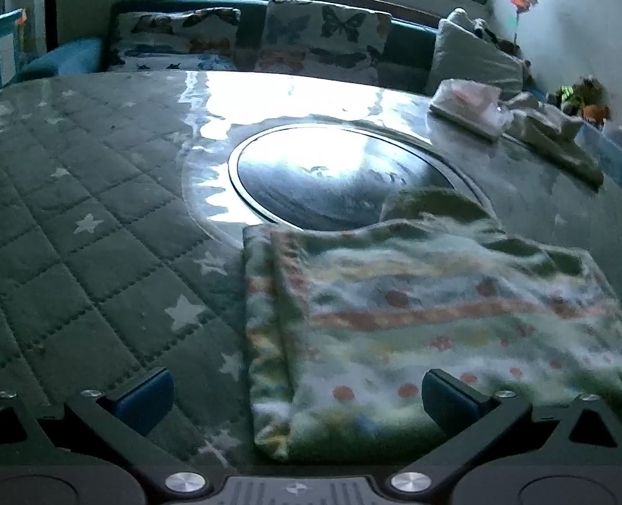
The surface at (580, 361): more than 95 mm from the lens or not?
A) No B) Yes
B)
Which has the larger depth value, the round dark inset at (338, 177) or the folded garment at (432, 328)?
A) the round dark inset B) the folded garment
A)
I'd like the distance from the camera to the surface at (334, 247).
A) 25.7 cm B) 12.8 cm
A)
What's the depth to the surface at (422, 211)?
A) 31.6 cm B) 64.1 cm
A)
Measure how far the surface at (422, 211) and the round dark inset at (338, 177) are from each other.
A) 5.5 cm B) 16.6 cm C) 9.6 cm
C)
